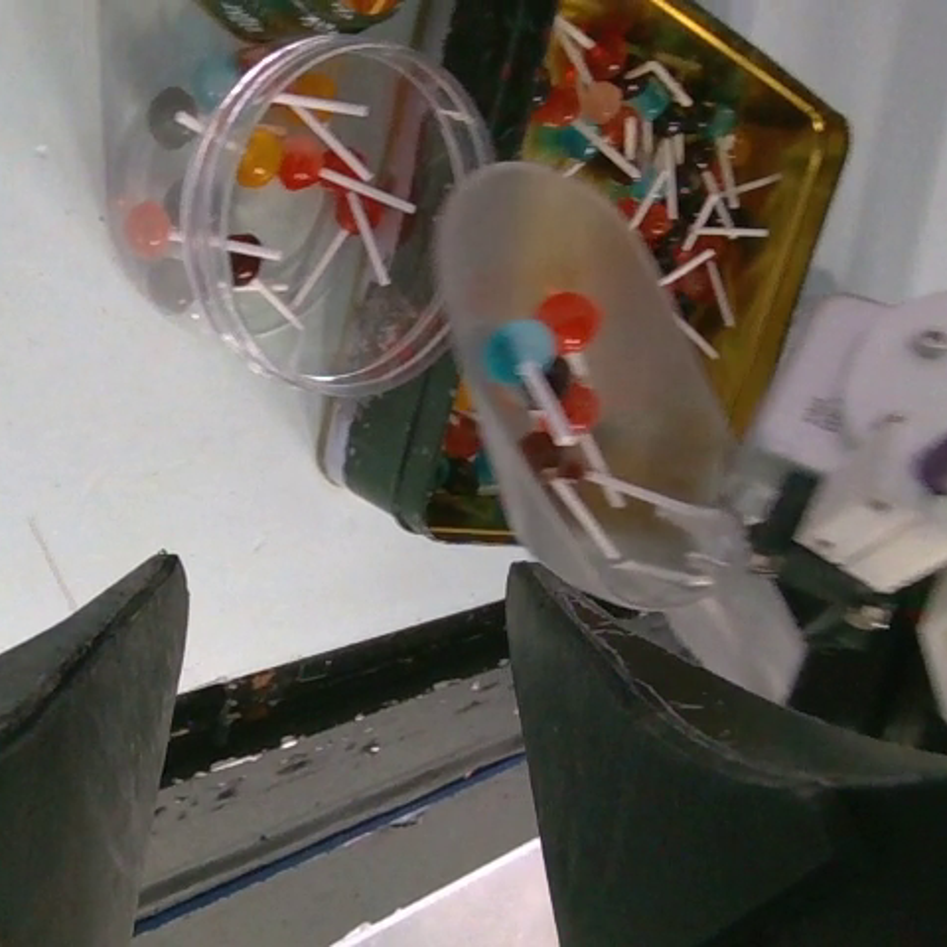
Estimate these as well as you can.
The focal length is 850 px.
Input: Along the approach axis only, how far from the fingertips to the jar @ column 277, row 192, in m? No need to be exact. Tell me briefly.
Output: 0.14 meters in the pointing direction.
Input: Relative to the hand, does the jar @ column 277, row 192 fall on the left or right? Answer in a sentence.
Output: For the jar @ column 277, row 192, it's left.
